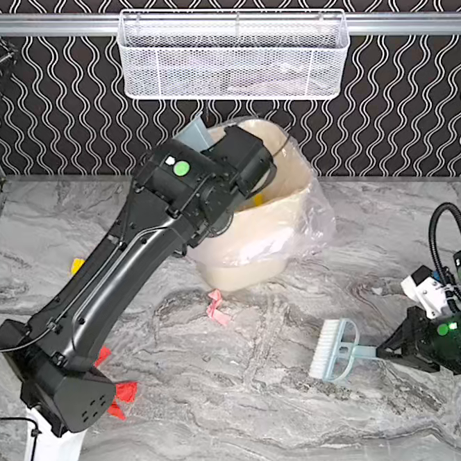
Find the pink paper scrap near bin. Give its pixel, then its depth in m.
(219, 316), 0.985 m
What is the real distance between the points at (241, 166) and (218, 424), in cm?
49.6
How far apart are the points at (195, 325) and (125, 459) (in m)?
0.27
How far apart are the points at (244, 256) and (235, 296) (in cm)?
16.1
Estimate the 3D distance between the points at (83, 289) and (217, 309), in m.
0.53
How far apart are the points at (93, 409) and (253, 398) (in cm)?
42.8
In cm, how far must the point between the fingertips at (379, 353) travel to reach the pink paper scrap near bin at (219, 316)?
31.9
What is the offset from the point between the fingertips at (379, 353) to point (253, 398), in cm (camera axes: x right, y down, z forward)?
-17.7, 10.8, 13.1
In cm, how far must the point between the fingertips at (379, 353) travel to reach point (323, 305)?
25.3
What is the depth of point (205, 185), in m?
0.49
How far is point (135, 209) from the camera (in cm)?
50.0
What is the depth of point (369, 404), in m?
0.90
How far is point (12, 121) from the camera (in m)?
1.15
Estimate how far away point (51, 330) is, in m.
0.48
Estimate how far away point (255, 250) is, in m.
0.88
